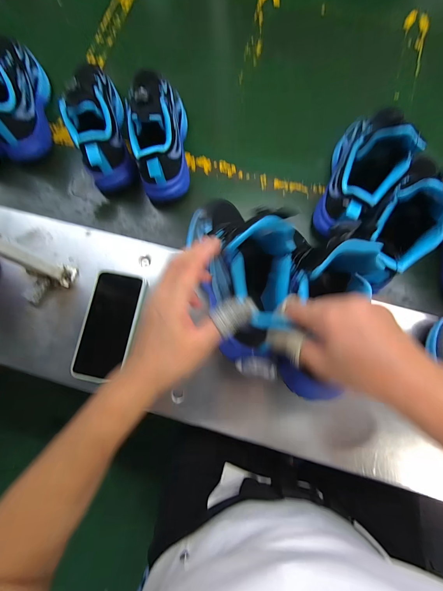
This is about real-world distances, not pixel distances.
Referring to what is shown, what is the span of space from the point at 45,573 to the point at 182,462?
220 millimetres

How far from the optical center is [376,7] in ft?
1.824

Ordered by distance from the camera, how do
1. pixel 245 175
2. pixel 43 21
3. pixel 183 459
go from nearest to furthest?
1. pixel 183 459
2. pixel 245 175
3. pixel 43 21

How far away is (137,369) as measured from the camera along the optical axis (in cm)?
23.3

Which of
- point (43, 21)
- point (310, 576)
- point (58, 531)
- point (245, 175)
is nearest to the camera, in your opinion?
point (310, 576)

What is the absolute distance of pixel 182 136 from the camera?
0.484 metres

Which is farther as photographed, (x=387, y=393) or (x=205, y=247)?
(x=205, y=247)

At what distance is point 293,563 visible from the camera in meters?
0.192

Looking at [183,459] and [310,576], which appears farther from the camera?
[183,459]

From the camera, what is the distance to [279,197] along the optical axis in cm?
47.9

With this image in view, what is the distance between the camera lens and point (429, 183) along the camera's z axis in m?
0.312

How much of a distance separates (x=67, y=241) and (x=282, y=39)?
0.571m

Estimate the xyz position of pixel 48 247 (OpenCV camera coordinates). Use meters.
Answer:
(-0.285, -0.079, 0.454)

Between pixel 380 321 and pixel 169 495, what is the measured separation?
39.7cm

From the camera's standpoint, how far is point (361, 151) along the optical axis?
0.373 meters

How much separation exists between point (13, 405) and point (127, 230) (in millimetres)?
1220

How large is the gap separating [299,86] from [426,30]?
0.278 m

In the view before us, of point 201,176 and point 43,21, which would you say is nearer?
point 201,176

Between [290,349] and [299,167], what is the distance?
1.205 ft

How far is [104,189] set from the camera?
18.67 inches

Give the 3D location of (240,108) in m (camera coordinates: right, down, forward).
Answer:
(0.037, -0.366, 0.538)

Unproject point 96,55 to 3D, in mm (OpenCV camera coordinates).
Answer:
(-250, -479, 550)

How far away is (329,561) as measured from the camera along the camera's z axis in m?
0.193
